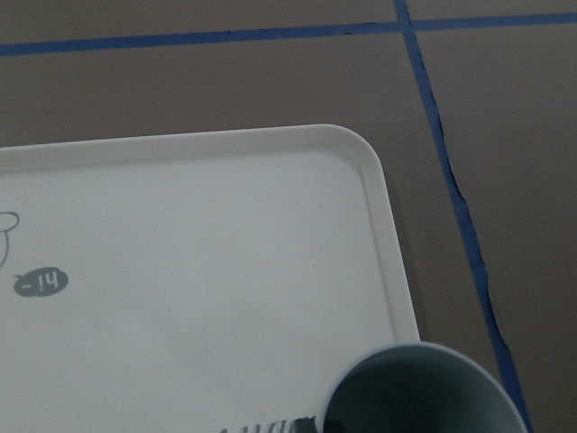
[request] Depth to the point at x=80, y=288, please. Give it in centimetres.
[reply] 23.4 cm
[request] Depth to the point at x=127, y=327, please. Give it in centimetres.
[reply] 22.9 cm
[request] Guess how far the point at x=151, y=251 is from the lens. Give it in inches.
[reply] 9.6 in
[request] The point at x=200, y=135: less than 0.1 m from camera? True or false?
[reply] False
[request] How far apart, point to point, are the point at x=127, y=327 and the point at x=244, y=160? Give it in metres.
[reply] 0.121 m
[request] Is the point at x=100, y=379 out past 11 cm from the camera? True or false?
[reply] True
